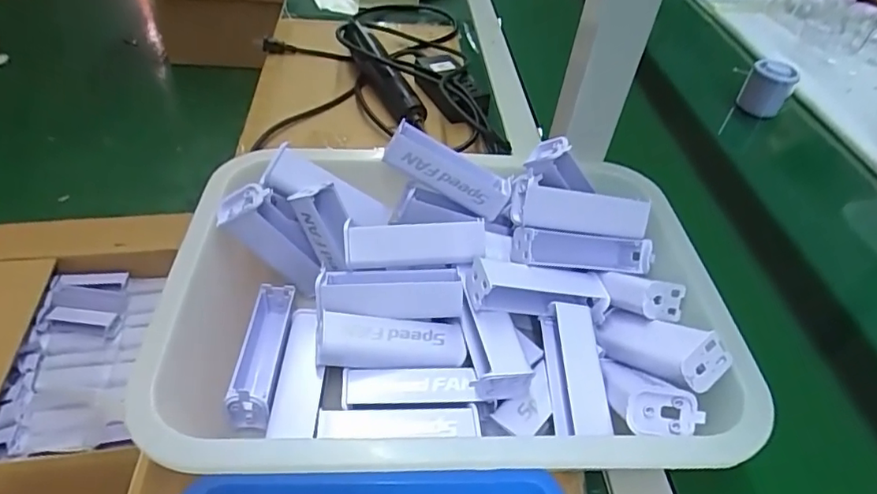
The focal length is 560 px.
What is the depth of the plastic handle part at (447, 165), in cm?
44.9
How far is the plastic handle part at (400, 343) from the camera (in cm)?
38.8
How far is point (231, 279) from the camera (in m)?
0.343
